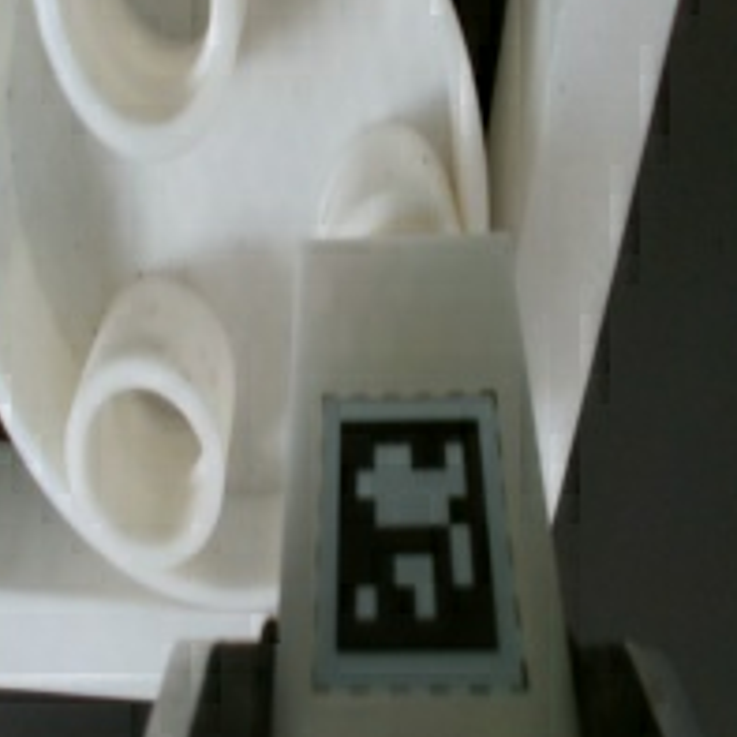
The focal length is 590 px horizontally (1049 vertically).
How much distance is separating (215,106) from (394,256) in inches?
1.68

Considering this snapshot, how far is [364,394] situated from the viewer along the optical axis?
3.30 inches

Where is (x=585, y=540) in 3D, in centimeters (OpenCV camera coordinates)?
(6.7, 3.0, 18.3)

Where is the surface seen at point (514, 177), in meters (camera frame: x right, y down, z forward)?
(0.029, -0.022, 0.119)

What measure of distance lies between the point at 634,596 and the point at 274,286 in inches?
5.15

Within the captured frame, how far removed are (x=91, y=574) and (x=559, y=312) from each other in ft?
0.39

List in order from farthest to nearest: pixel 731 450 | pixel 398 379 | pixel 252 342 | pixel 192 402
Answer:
pixel 731 450 → pixel 252 342 → pixel 192 402 → pixel 398 379

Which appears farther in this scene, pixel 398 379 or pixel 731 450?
pixel 731 450

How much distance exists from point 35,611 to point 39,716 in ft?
0.22

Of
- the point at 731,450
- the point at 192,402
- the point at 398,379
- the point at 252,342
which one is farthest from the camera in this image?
the point at 731,450

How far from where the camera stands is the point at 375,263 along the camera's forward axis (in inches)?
3.57

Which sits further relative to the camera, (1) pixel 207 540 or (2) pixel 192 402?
(1) pixel 207 540

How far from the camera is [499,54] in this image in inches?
5.09

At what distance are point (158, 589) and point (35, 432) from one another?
0.03 meters

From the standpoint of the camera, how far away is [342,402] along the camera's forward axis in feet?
0.27

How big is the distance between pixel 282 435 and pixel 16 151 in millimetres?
71

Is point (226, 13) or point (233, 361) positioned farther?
point (233, 361)

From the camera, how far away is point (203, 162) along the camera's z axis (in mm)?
134

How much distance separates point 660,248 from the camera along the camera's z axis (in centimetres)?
15.0

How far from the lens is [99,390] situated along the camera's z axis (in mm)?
126

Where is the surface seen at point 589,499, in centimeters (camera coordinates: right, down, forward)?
(6.6, 2.2, 17.8)

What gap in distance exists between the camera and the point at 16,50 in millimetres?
121

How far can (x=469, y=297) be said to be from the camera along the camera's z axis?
8.8 centimetres
